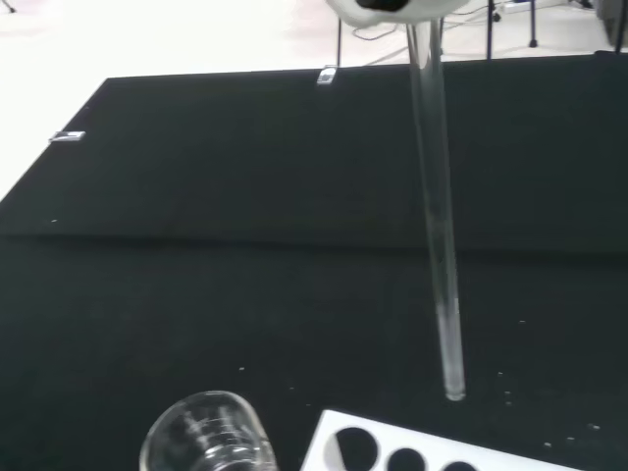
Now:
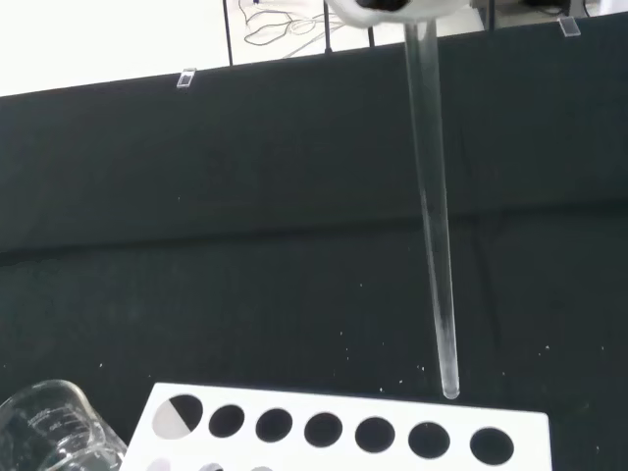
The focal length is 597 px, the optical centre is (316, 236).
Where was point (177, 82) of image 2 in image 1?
[317, 79]
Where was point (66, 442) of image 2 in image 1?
[216, 450]
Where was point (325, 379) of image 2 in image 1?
[481, 423]
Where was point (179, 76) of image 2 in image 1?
[319, 72]
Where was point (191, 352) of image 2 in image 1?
[334, 369]
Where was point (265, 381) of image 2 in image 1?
[414, 414]
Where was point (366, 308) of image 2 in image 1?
[527, 351]
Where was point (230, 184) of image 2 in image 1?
[373, 194]
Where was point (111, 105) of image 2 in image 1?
[250, 97]
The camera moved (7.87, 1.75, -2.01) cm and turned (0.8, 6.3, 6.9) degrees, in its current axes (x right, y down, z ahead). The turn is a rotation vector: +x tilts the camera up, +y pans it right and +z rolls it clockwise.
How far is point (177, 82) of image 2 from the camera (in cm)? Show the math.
Same point in image 1: (317, 79)
Lens distortion: small
Without the rotation = (317, 79) rotated by (-0.8, -6.3, -6.9) degrees = (233, 92)
Shift in x = 233 - 177 = 56 px
Pixels from centre = 233 - 316 = -83 px
Depth = (focal length * move right - pixels from centre * move ahead) / shift = (597 * 7.87 - (-83) * (-2.01)) / 56 = (4698.39 - 166.83) / 56 = 4531.56 / 56 = 80.9 cm
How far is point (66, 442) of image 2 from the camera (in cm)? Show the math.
Same point in image 1: (216, 450)
Lens distortion: small
Without the rotation = (216, 450) rotated by (-0.8, -6.3, -6.9) degrees = (174, 479)
Shift in x = 174 - 66 = 108 px
Pixels from centre = 174 - 316 = -142 px
Depth = (focal length * move right - pixels from centre * move ahead) / shift = (597 * 7.87 - (-142) * (-2.01)) / 108 = (4698.39 - 285.42) / 108 = 4412.97 / 108 = 40.9 cm
